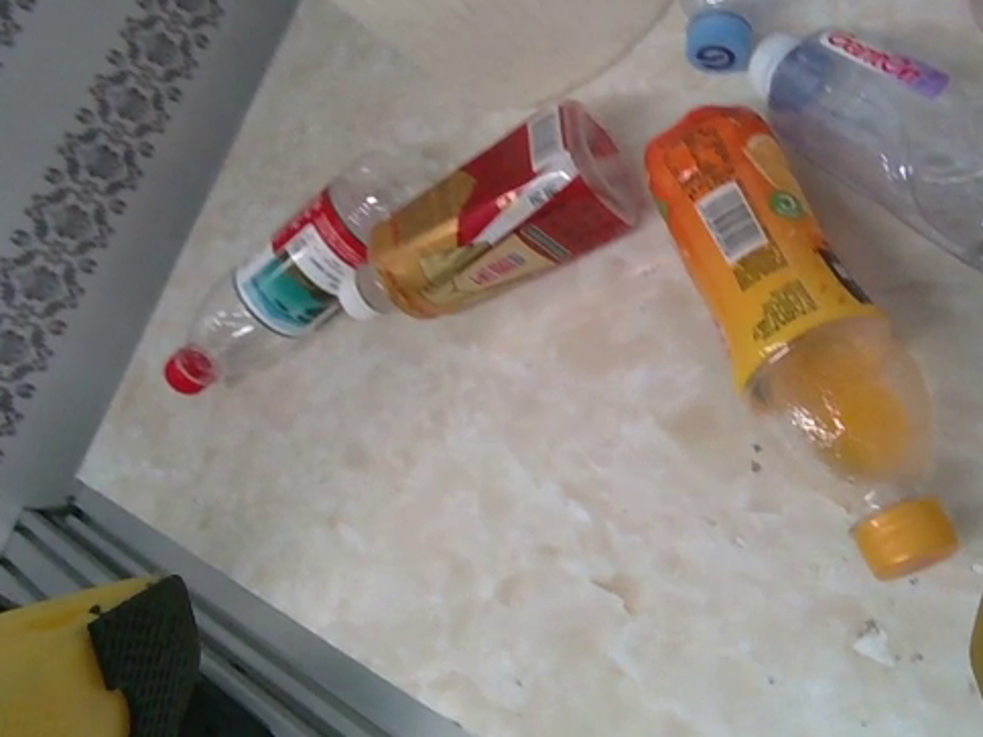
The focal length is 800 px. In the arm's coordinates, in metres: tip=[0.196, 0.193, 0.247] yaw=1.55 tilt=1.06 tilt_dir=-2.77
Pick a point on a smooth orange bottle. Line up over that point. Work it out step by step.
Smooth orange bottle: pixel (793, 307)
Spot straight below the gripper: (973, 692)
Gap right in the image ≈ -0.023 m
Gap up in the image ≈ 0.126 m
Image right, in the arm's axes = (cos(yaw), sin(yaw)) = (cos(1.55), sin(1.55)) = (0.021, 1.000)
Image up, in the arm's axes = (-sin(yaw), cos(yaw)) = (-1.000, 0.021)
Move = gap right × image right + gap up × image up = -0.023 × (0.021, 1.000) + 0.126 × (-1.000, 0.021) = (-0.126, -0.020) m
Goal = tip + move = (0.196, 0.193) + (-0.126, -0.020) = (0.070, 0.173) m
Length of the move = √((-0.126)² + (-0.020)²) = 0.128 m
Already lined up (within 0.02 m)? 0.128 ≥ 0.02, so no
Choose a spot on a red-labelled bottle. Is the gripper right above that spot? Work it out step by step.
Red-labelled bottle: pixel (518, 206)
Spot straight below the gripper: (973, 692)
Gap right in the image ≈ -0.149 m
Gap up in the image ≈ 0.219 m
Image right, in the arm's axes = (cos(yaw), sin(yaw)) = (cos(1.55), sin(1.55)) = (0.021, 1.000)
Image up, in the arm's axes = (-sin(yaw), cos(yaw)) = (-1.000, 0.021)
Move = gap right × image right + gap up × image up = -0.149 × (0.021, 1.000) + 0.219 × (-1.000, 0.021) = (-0.222, -0.144) m
Goal = tip + move = (0.196, 0.193) + (-0.222, -0.144) = (-0.026, 0.049) m
Length of the move = √((-0.222)² + (-0.144)²) = 0.265 m
Lined up (within 0.02 m)? 0.265 ≥ 0.02, so no
